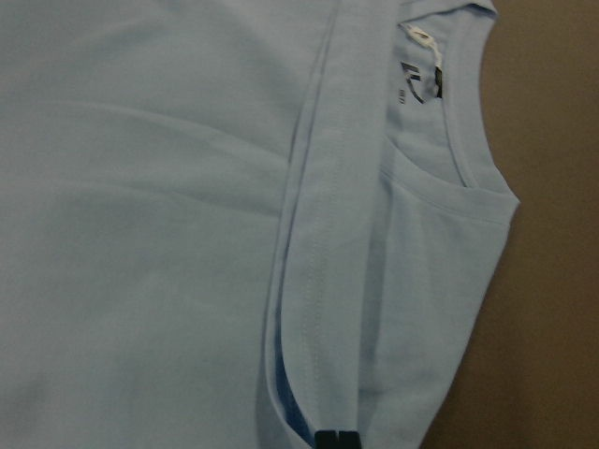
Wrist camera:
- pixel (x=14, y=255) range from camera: 0.219 m
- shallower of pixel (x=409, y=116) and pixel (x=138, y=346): pixel (x=138, y=346)
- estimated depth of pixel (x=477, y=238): 0.238 m
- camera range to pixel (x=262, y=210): 0.238 m
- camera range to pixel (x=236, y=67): 0.283 m
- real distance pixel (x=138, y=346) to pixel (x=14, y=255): 0.082 m
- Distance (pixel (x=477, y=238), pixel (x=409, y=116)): 0.088 m
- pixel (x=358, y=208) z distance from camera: 0.239 m
